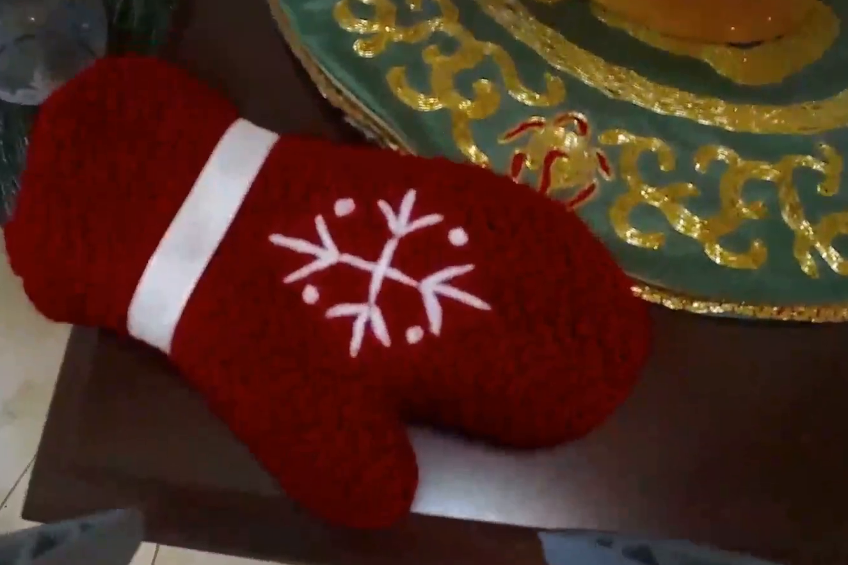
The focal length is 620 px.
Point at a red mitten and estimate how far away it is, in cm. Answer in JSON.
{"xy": [336, 290], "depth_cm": 11.3}
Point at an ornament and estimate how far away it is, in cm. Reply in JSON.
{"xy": [23, 8], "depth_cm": 26.8}
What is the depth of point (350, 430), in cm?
10.9
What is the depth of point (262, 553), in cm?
12.3
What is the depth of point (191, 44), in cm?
16.5
